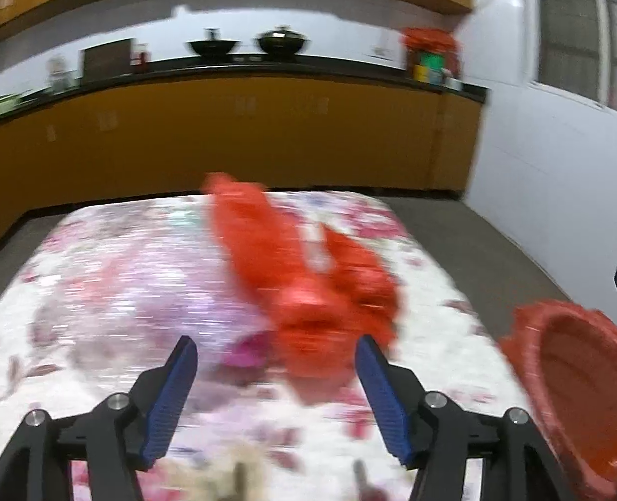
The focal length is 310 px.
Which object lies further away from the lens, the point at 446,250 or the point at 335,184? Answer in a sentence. The point at 335,184 sits farther back.
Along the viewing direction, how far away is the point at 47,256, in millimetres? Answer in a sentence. It's 303 millimeters away.
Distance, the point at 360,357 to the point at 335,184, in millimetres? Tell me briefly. Around 1735 millimeters, point to point.
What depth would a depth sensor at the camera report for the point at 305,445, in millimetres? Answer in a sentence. I'd estimate 166 millimeters.
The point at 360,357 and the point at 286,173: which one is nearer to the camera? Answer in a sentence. The point at 360,357 is in front.
